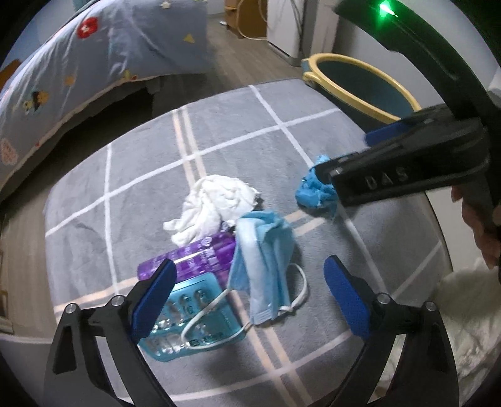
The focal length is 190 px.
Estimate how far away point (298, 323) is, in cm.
14.1
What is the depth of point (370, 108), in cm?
21.3
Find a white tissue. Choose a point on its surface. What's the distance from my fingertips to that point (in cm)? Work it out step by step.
Where the fingertips would meet: at (250, 256), depth: about 13.1 cm
White tissue: at (216, 199), depth: about 17.2 cm
Forward = object depth - fingertip depth = 17.2 - 13.1 = 4.1 cm
Right of the fingertips: about -3.1 cm
Down from the fingertips: about -4.1 cm
Total distance = sqrt(forward^2 + right^2 + down^2) = sqrt(4.1^2 + (-3.1)^2 + (-4.1)^2) = 6.6 cm
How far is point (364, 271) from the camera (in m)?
0.156
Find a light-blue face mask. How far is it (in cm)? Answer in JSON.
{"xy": [265, 238], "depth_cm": 11.8}
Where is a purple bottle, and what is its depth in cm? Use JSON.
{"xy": [209, 255], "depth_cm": 14.1}
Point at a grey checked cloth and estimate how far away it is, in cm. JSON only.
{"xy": [263, 135], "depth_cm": 23.0}
